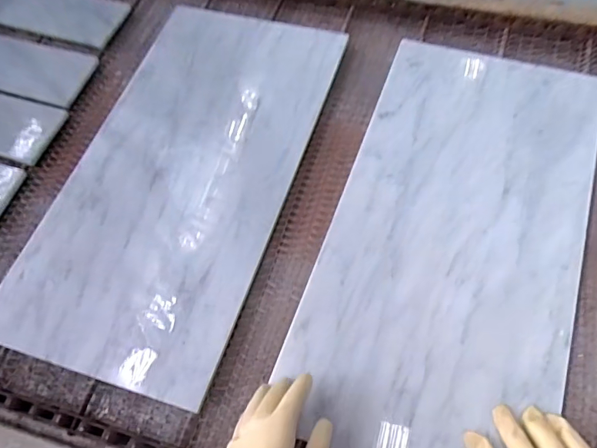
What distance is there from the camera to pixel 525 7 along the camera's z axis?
79.9cm

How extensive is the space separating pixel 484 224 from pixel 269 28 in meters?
0.477

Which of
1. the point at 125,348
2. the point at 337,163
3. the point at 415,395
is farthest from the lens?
the point at 337,163

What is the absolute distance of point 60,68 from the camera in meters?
0.771

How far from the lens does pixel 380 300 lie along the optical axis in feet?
1.721

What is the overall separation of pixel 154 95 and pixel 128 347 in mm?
396

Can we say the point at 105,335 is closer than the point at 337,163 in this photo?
Yes

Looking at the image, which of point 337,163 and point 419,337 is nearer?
point 419,337

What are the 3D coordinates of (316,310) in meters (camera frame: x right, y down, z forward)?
(0.022, 0.104, 0.525)

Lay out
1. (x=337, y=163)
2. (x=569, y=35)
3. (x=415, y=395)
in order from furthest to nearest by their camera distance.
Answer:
(x=569, y=35)
(x=337, y=163)
(x=415, y=395)

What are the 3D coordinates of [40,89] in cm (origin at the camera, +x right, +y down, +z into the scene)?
(-40.2, -20.6, 74.6)

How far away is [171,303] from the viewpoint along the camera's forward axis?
542 mm

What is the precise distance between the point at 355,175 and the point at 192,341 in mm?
308

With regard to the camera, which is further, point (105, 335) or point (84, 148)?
point (84, 148)

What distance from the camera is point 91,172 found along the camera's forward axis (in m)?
0.655

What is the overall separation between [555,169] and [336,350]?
1.295 ft

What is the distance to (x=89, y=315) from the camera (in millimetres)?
536

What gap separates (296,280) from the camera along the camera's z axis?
1.873 feet

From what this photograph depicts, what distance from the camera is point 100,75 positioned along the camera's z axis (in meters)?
0.784

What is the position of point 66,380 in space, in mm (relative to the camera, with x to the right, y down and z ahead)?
(-272, 186, 517)

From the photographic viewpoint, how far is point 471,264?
0.540 m

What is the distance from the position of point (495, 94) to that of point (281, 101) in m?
0.318

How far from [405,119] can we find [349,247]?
228mm
